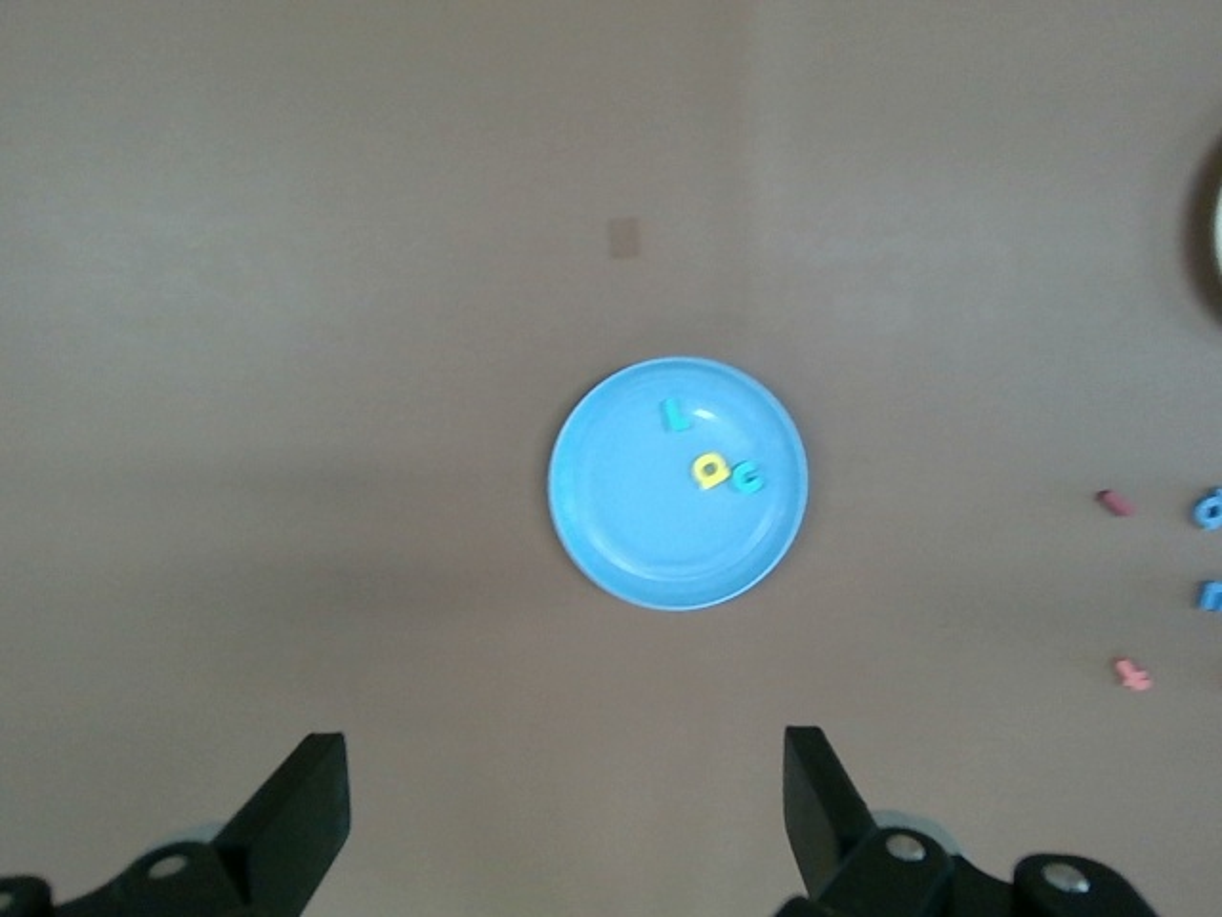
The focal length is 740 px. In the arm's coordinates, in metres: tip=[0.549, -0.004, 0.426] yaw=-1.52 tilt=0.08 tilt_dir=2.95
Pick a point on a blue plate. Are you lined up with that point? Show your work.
Blue plate: pixel (676, 478)
Spot straight below the gripper: (614, 456)
Offset right in the image: about 0.049 m
Offset up in the image: about -0.019 m
Image right, in the arm's axes = (cos(yaw), sin(yaw)) = (cos(-1.52), sin(-1.52)) = (0.051, -0.999)
Image up, in the arm's axes = (-sin(yaw), cos(yaw)) = (0.999, 0.051)
Move = offset right * image right + offset up * image up = 0.049 * (0.051, -0.999) + (-0.019) * (0.999, 0.051) = (-0.016, -0.050) m
New position = tip + move = (0.549, -0.004) + (-0.016, -0.050) = (0.533, -0.054) m
Distance to move = sqrt((-0.016)^2 + (-0.050)^2) = 0.052 m
Lined up (within 0.02 m)? 0.052 >= 0.02, so no
